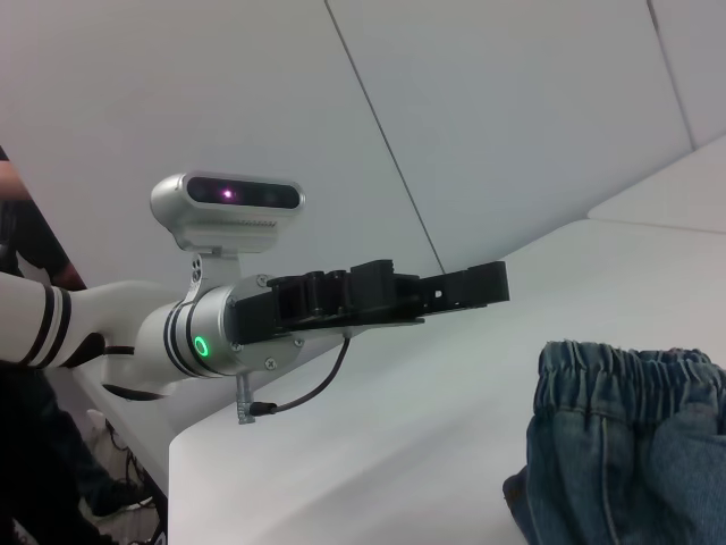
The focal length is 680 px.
If I'm looking through this camera, how far away is pixel column 230, row 521? -> 58.3 centimeters
Looking at this photo, what's the depth of pixel column 652, row 173? -> 95.9 centimeters
What's the distance to pixel column 67, row 103 from the camera position? -> 76.2 centimeters
which is nearer, pixel column 211, row 479 or pixel column 212, row 87 -> pixel column 211, row 479
